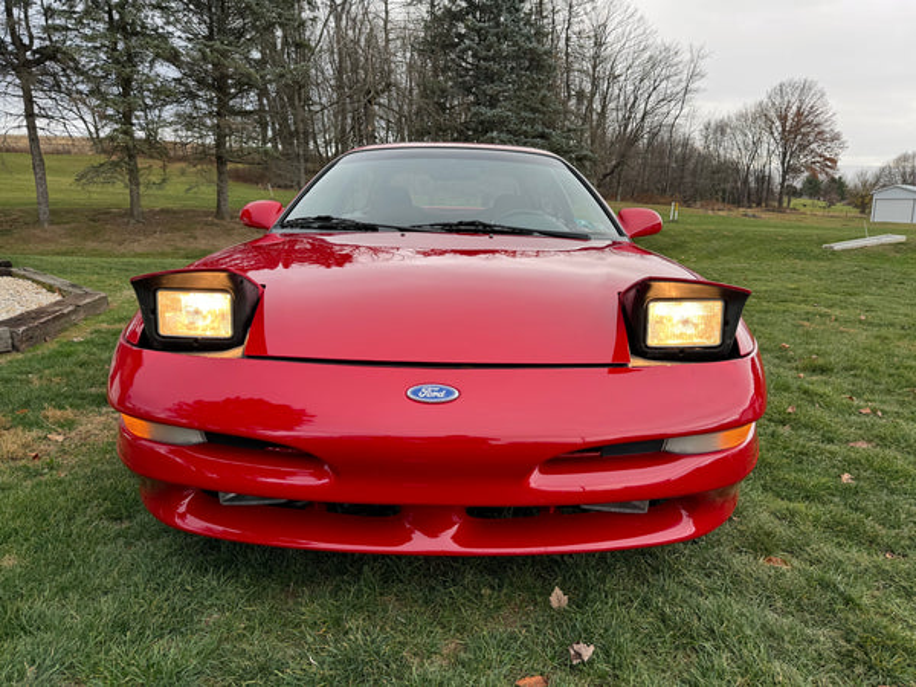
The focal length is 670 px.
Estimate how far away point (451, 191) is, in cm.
289.3
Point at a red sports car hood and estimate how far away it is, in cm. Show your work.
Pixel: (440, 298)
Endpoints: (197, 266), (692, 275)
Size in pixels = √((692 - 197)² + (275 - 266)²) = 495 px
True size ≈ 131.9 cm
Depth = focal length · true size / size in pixels = 670 · 131.9 / 495 = 178.5 cm
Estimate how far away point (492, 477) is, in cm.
154.8
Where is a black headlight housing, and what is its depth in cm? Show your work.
Pixel: (209, 292)
Endpoints: (141, 309), (257, 306)
Size in pixels = √((257 - 141)² + (309 - 306)²) = 116 px
True size ≈ 29.2 cm
Depth = focal length · true size / size in pixels = 670 · 29.2 / 116 = 168.7 cm
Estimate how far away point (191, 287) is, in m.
1.690
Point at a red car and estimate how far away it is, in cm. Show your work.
Pixel: (438, 368)
Endpoints: (113, 368), (759, 373)
Size in pixels = √((759 - 113)² + (373 - 368)²) = 646 px
True size ≈ 160.0 cm
Depth = focal length · true size / size in pixels = 670 · 160.0 / 646 = 165.9 cm
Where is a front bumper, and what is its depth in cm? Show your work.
Pixel: (435, 452)
Endpoints: (119, 443), (756, 457)
Size in pixels = √((756 - 119)² + (457 - 443)²) = 637 px
True size ≈ 150.2 cm
Depth = focal length · true size / size in pixels = 670 · 150.2 / 637 = 158.0 cm
